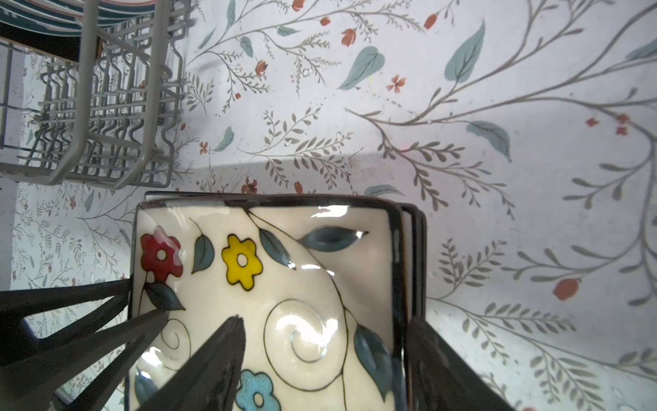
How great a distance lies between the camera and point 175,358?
17.2 cm

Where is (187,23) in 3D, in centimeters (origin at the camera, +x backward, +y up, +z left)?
(-23.2, 16.7, 14.1)

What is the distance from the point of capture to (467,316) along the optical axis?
0.13 m

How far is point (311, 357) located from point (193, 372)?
0.08 m

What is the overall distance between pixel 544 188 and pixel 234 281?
183mm

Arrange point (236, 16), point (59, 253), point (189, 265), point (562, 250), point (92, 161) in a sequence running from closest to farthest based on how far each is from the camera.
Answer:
point (562, 250)
point (189, 265)
point (236, 16)
point (92, 161)
point (59, 253)

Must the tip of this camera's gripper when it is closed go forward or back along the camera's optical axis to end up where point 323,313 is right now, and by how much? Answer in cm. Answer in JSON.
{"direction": "forward", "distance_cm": 3.0}

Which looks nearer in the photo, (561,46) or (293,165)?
(561,46)

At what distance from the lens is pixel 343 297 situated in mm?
119

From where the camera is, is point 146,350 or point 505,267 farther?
point 146,350

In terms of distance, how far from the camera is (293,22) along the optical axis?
0.18m

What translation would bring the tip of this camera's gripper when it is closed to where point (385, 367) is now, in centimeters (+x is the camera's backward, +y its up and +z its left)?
(-1.0, -2.0, -2.8)

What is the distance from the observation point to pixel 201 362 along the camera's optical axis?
68 millimetres

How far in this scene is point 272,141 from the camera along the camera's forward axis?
0.18 metres

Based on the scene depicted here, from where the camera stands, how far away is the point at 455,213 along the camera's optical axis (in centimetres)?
13.0

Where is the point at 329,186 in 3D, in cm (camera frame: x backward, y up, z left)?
(-16.3, 0.9, -0.3)

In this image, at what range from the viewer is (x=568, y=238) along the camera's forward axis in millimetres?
110

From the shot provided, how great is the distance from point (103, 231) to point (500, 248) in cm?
41.4

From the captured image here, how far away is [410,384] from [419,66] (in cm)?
15.8

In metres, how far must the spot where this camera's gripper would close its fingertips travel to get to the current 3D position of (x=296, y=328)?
0.04

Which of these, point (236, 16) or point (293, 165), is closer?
point (293, 165)

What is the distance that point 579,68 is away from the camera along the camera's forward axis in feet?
0.36

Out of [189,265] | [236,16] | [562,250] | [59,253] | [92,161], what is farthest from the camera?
[59,253]

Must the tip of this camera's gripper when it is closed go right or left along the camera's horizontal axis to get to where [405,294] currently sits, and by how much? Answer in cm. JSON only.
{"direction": "right", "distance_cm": 3.6}

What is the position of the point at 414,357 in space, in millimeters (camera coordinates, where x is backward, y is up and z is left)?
(-88, -56, -34)

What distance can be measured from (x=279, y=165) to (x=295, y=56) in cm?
8.1

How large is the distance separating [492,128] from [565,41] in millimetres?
47
